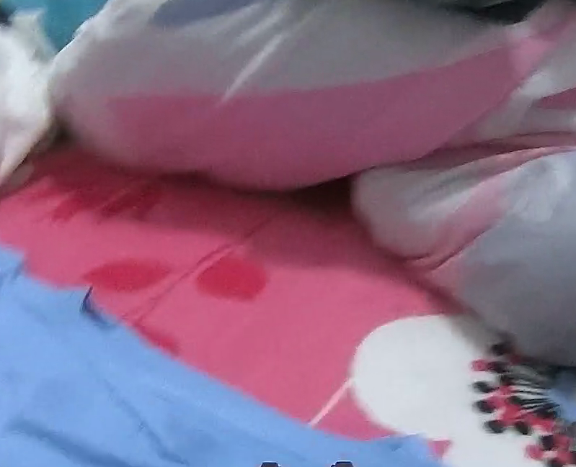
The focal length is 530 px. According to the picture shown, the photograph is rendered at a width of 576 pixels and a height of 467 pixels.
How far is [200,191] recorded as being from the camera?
448mm

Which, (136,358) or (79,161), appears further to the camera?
(79,161)

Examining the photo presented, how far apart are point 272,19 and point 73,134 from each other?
242 mm

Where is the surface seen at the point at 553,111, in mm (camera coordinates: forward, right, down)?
(300, 160, -82)

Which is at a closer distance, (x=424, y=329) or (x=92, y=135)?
(x=424, y=329)

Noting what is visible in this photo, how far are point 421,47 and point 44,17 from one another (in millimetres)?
449

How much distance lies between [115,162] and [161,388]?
27.5 cm

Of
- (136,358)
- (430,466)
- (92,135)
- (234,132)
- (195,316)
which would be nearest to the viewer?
(430,466)

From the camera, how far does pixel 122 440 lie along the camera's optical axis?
8.36 inches

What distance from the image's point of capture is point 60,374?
24.6 cm

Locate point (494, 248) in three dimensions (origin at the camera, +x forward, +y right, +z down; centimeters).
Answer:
(28.0, 11.2, 0.5)

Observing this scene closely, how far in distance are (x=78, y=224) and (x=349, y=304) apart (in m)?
0.22

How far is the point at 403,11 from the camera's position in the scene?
0.961 feet

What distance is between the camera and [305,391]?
10.03 inches

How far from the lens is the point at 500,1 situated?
0.26 meters

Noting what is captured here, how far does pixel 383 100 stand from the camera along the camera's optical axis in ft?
1.04

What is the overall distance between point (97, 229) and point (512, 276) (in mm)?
289

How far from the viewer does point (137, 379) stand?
0.25 m

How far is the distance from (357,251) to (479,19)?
0.18 meters

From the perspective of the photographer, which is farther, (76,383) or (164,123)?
(164,123)

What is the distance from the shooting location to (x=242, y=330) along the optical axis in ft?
0.97

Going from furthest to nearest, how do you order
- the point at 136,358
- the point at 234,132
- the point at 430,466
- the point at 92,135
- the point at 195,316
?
the point at 92,135 → the point at 234,132 → the point at 195,316 → the point at 136,358 → the point at 430,466

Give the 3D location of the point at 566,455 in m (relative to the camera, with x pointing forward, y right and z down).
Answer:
(0.220, 0.136, 0.102)
